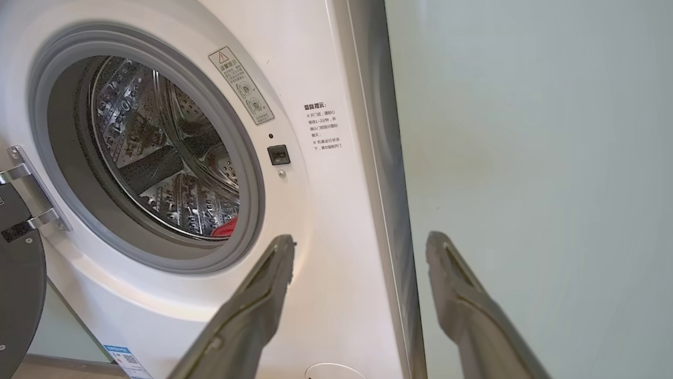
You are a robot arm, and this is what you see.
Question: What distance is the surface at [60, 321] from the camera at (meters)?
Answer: 0.680 meters.

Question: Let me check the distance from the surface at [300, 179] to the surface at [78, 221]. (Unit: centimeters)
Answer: 37.9 centimeters.

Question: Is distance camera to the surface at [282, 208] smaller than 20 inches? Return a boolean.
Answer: True

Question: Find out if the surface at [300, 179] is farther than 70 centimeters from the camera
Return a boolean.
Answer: False

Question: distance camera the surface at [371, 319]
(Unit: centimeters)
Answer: 43.7 centimeters.

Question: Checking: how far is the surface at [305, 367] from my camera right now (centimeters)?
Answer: 52.9 centimeters.

